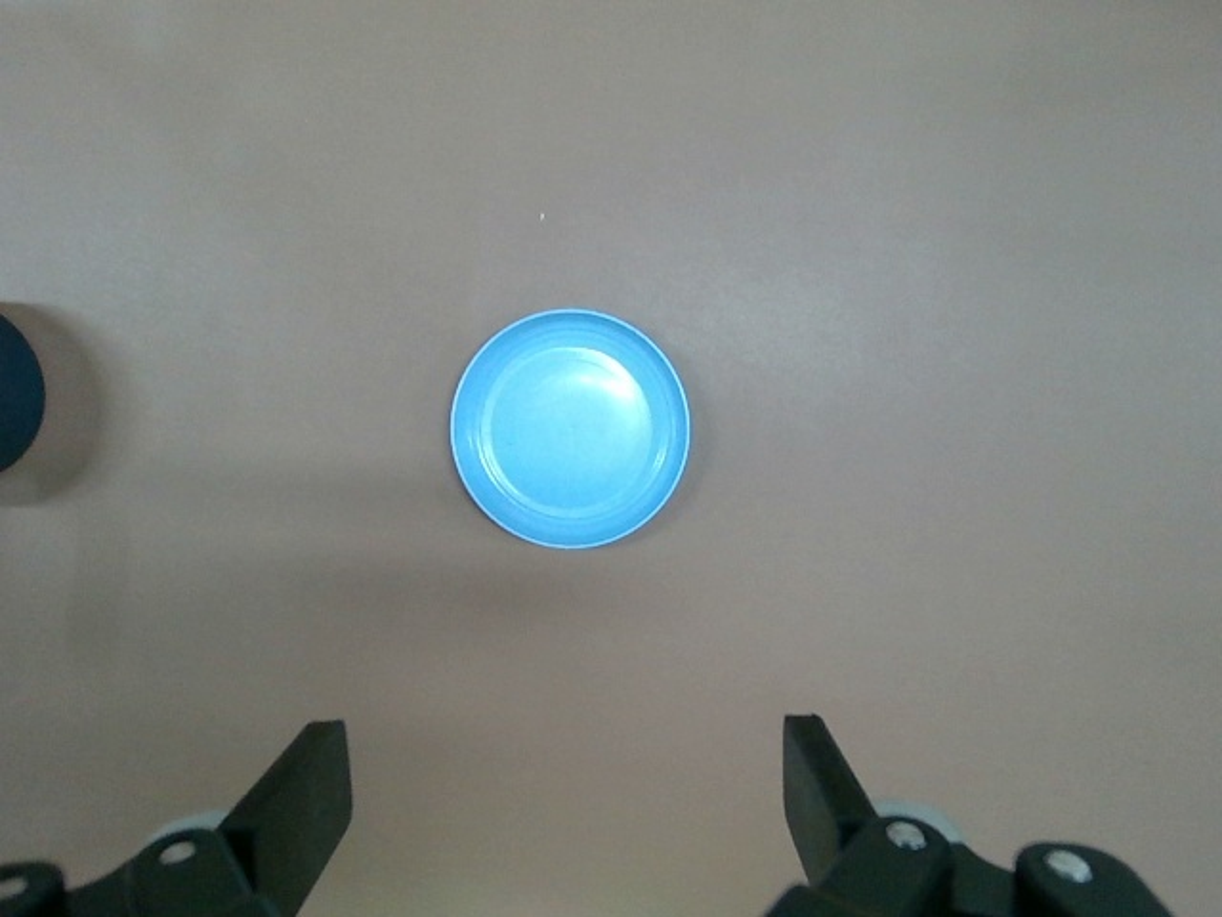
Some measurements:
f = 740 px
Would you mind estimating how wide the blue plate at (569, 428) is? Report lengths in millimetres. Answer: 196 millimetres or so.
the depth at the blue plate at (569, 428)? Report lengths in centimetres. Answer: It's 62.4 centimetres away.
